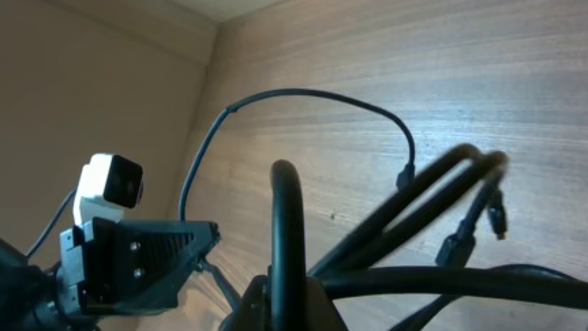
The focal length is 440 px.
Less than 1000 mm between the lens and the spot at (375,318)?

Yes.

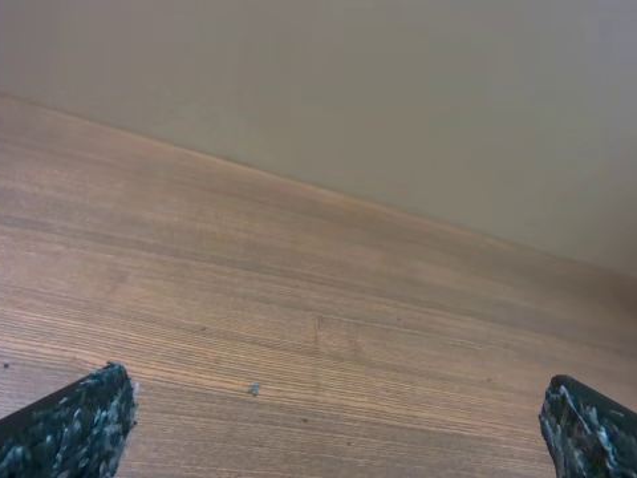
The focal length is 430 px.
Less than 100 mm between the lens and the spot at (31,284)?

No.

